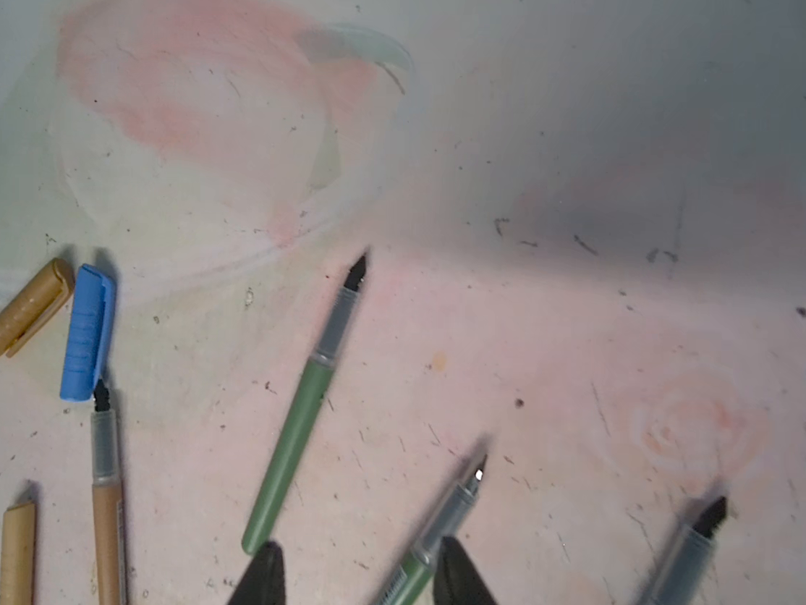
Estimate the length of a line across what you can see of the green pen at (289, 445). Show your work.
Real span: about 12.5 cm
Opposite edges: (248, 554), (363, 254)
Apparent span = sqrt((363 - 248)^2 + (554 - 254)^2) = 321 px
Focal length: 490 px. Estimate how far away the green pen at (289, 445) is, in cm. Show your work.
Distance = focal length * real span / apparent span = 490 * 12.5 / 321 = 19.1 cm
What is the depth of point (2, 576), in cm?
23.1
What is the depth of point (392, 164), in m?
0.20
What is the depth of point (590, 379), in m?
0.18
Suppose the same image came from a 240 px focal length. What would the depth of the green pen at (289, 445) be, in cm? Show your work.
Distance = focal length * real span / apparent span = 240 * 12.5 / 321 = 9.3 cm
